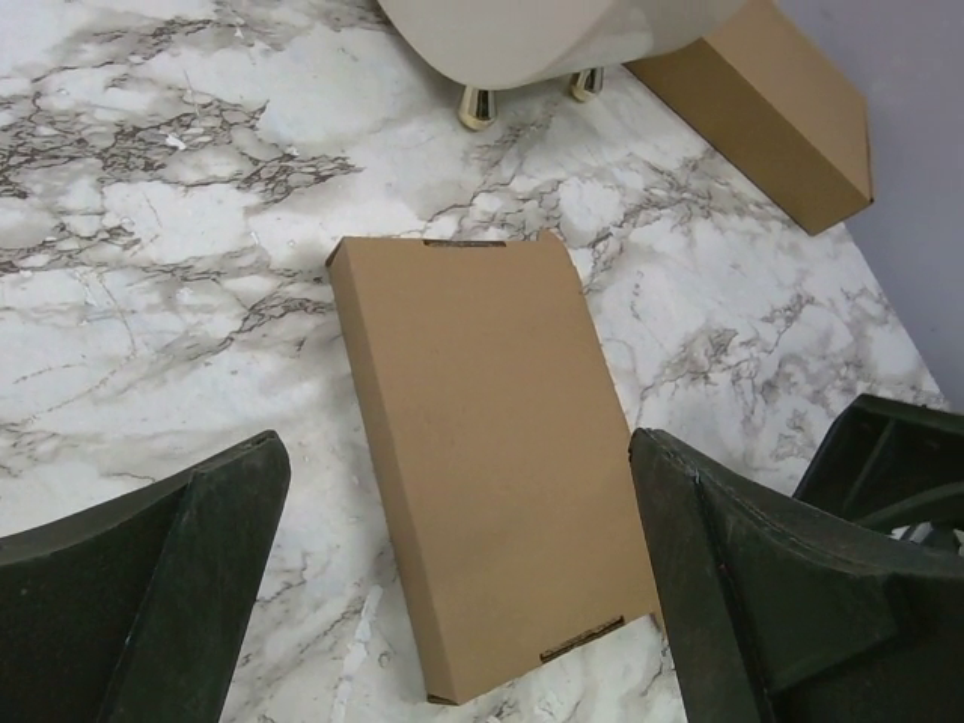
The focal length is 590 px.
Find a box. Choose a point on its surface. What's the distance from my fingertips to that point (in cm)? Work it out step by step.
Where the fingertips would meet: at (458, 442), depth ≈ 14.9 cm
Box: at (497, 430), depth ≈ 27.0 cm
Ahead = object depth - fingertip depth = 27.0 - 14.9 = 12.1 cm
Right of the fingertips ≈ 1.2 cm
Down from the fingertips ≈ 0.9 cm
Total distance = √(ahead² + right² + down²) = √(12.1² + 1.2² + 0.9²) = 12.2 cm
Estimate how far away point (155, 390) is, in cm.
23.3
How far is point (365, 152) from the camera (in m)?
0.331
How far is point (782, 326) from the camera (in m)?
0.498
